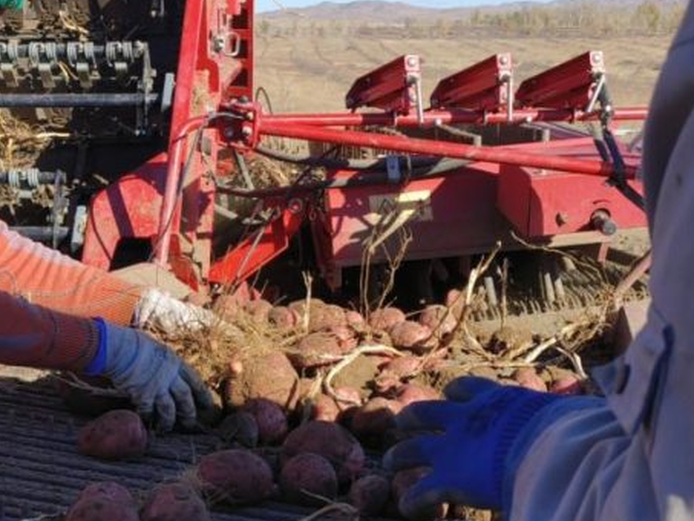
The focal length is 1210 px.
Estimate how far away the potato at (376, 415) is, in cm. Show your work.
Edge pixels: (350, 429), (402, 405)
True size ≈ 15.0 cm
Apparent size = √((402 − 350)² + (429 − 405)²) = 57 px
Depth = focal length × true size ÷ apparent size = 1210 × 15.0 ÷ 57 = 318.4 cm
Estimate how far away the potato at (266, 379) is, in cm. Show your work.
Edge pixels: (227, 380), (298, 380)
True size ≈ 19.6 cm
Apparent size = 298 − 227 = 71 px
Depth = focal length × true size ÷ apparent size = 1210 × 19.6 ÷ 71 = 334.0 cm
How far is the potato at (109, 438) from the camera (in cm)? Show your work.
Edge pixels: (77, 437), (149, 437)
True size ≈ 17.9 cm
Apparent size = 149 − 77 = 72 px
Depth = focal length × true size ÷ apparent size = 1210 × 17.9 ÷ 72 = 300.8 cm
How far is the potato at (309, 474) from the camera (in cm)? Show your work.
Edge pixels: (278, 478), (338, 477)
True size ≈ 13.6 cm
Apparent size = √((338 − 278)² + (478 − 477)²) = 60 px
Depth = focal length × true size ÷ apparent size = 1210 × 13.6 ÷ 60 = 274.3 cm
